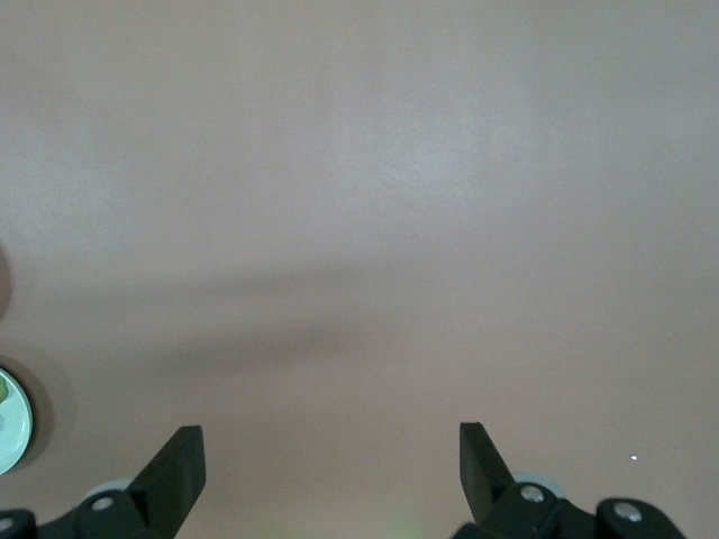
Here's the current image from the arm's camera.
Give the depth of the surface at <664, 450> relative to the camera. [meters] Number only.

0.680

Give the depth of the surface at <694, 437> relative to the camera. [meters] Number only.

0.676

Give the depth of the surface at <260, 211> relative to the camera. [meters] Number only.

0.625

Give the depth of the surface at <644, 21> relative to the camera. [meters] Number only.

0.583

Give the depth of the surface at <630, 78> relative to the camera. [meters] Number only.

0.595

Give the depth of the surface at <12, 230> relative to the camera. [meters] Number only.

0.628

